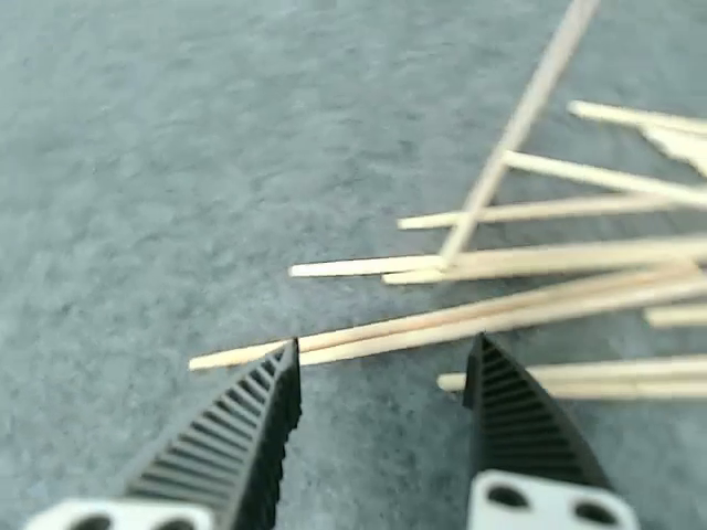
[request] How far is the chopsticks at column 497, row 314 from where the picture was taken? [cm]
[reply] 18.5 cm
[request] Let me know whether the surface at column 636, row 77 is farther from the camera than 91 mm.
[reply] yes
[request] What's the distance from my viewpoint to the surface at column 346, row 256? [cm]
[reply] 20.4 cm
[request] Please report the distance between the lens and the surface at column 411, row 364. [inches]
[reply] 7.2 in
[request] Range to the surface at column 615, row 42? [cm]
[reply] 23.6 cm
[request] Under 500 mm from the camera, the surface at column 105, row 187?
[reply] yes
